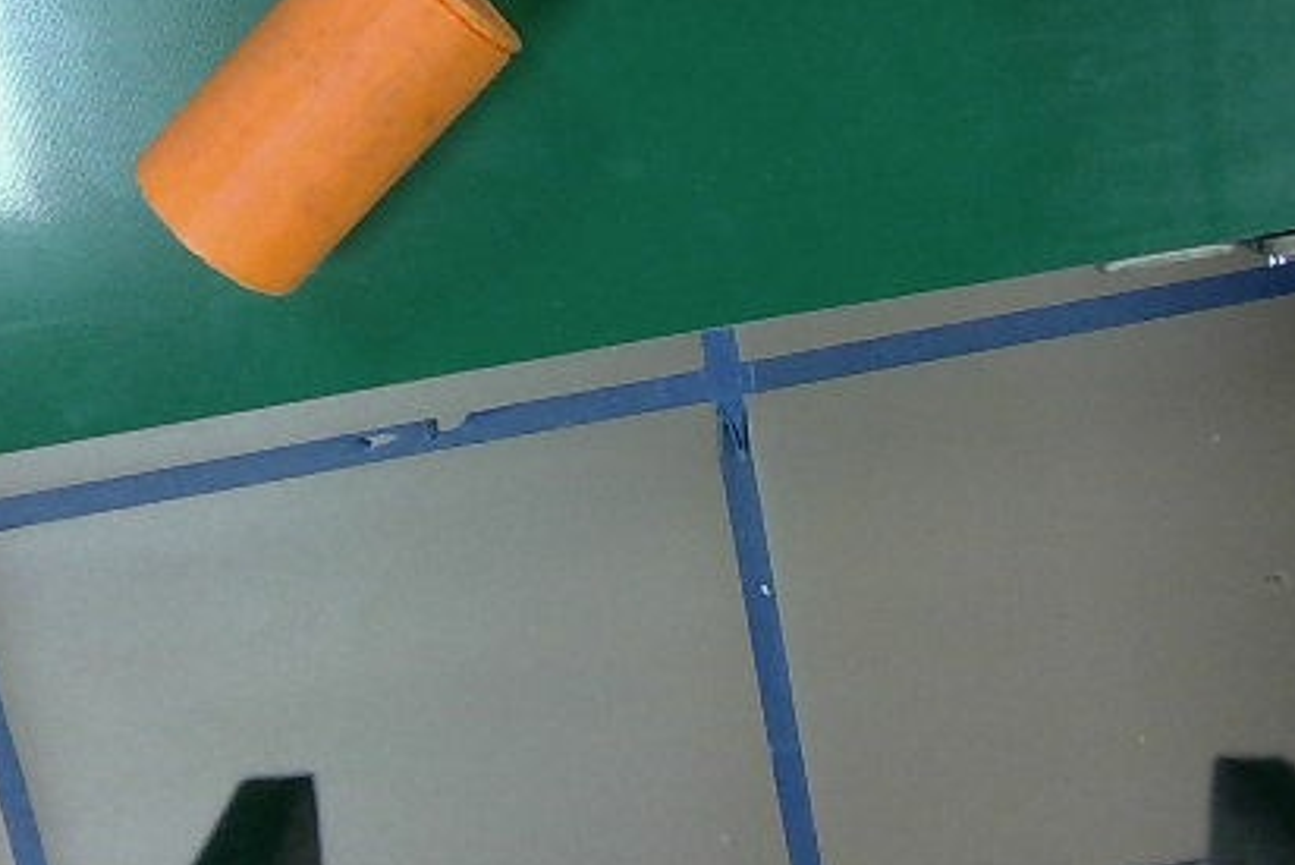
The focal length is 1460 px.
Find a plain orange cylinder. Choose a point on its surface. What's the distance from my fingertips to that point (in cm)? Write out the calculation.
Where the fingertips would meet: pixel (755, 800), depth ≈ 16.0 cm
Plain orange cylinder: pixel (359, 70), depth ≈ 32.2 cm
Ahead = object depth − fingertip depth = 32.2 − 16.0 = 16.2 cm
Right of the fingertips ≈ -7.5 cm
Down from the fingertips ≈ -10.2 cm
Total distance = √(ahead² + right² + down²) = √(16.2² + (-7.5)² + (-10.2)²) = 20.6 cm
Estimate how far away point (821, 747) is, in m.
0.46
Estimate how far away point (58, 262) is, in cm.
35.7
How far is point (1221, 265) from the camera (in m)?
0.43
